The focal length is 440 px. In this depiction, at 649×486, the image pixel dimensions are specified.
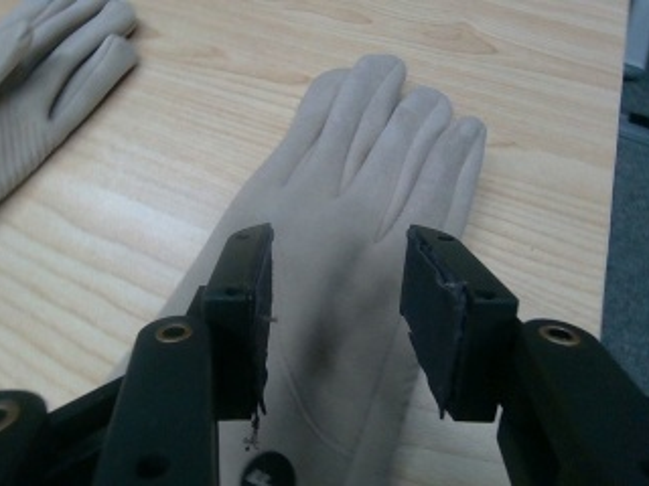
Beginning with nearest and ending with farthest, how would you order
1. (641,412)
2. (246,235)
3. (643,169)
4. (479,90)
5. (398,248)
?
(641,412), (246,235), (398,248), (479,90), (643,169)

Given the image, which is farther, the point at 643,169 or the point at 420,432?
the point at 643,169

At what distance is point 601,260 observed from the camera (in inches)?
6.84

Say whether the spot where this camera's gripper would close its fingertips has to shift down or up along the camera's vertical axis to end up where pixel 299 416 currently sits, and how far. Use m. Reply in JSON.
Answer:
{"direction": "down", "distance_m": 0.037}

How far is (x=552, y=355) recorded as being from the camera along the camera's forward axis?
0.219 feet

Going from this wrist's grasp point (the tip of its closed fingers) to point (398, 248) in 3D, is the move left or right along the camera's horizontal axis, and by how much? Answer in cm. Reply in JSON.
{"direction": "right", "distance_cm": 2.4}

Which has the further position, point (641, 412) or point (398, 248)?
point (398, 248)

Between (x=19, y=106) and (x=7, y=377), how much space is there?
0.348ft

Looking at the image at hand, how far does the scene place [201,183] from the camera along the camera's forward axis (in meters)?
0.178

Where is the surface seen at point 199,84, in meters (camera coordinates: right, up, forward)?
(-0.060, 0.076, 0.206)

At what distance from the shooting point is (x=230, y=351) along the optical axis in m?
0.075

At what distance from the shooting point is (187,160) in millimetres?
183

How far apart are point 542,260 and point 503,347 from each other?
0.110 m

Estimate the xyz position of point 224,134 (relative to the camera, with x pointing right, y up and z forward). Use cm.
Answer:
(-4.4, 4.8, 19.1)

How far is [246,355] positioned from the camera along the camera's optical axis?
75 millimetres

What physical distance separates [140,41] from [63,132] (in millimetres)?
72

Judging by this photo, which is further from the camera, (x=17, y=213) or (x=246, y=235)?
(x=17, y=213)

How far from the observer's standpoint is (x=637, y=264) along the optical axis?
0.897m

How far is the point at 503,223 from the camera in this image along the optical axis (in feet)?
0.587

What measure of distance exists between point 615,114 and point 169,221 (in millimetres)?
209

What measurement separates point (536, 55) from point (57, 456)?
262 mm

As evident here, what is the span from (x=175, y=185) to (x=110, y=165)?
0.030m

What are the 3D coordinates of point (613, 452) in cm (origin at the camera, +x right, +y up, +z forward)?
(3.2, -2.3, 5.0)

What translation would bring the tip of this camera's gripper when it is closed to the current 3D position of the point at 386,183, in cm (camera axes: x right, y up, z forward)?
(2.2, 2.9, 5.4)

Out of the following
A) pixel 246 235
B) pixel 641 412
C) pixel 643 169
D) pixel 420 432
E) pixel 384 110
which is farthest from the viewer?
pixel 643 169

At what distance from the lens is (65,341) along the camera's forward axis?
0.141 m

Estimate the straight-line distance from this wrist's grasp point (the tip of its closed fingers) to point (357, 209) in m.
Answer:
0.052
